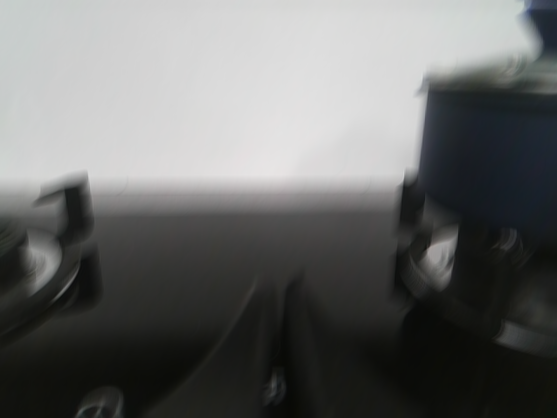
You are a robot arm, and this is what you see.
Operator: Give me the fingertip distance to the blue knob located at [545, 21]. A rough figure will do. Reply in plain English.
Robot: Straight-line range from the fingertips to the blue knob located at [545, 21]: 26 centimeters.
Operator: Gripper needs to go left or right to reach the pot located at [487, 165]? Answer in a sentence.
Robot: The pot located at [487, 165] lies to the gripper's right.
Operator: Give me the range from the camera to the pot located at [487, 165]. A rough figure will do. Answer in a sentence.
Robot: The pot located at [487, 165] sits 25 centimeters from the camera.
